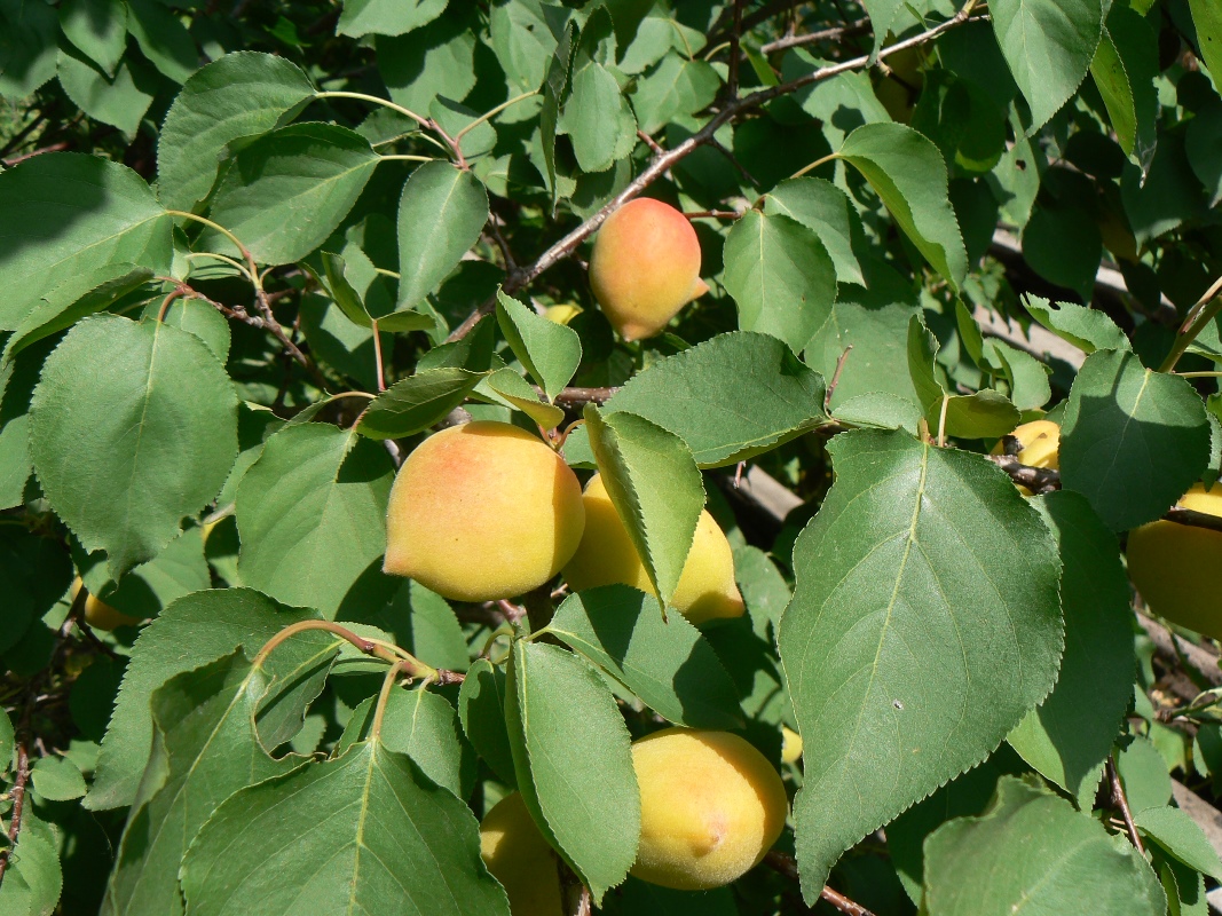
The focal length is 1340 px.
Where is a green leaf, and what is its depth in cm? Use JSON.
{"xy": [909, 633], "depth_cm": 28.2}
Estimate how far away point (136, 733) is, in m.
0.306
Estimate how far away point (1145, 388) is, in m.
0.334
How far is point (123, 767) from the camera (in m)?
0.306
